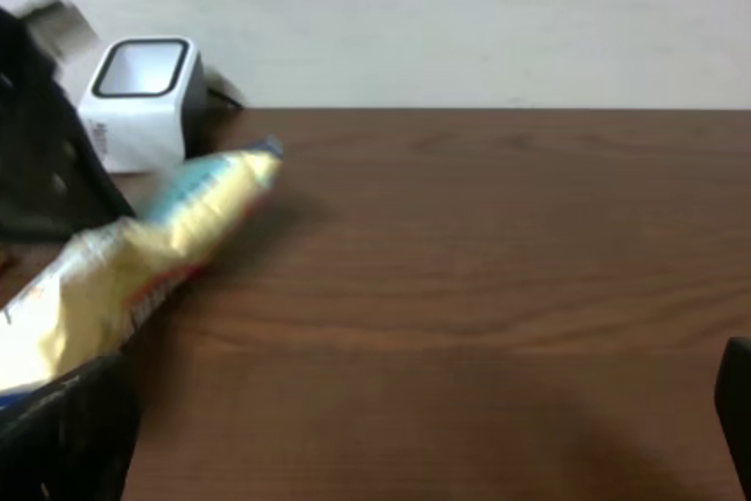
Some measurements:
Which direction on screen, down or up, brings the white barcode scanner near (140, 109) to the long white snack bag near (98, 290)? down
Gripper needs clearance from the white barcode scanner near (140, 109). Right or left? right
Would getting the white barcode scanner near (140, 109) to the long white snack bag near (98, 290) involve moving it closer to the camera or farther from the camera? closer
which way from the gripper is the long white snack bag near (98, 290) in the image, left or right? left
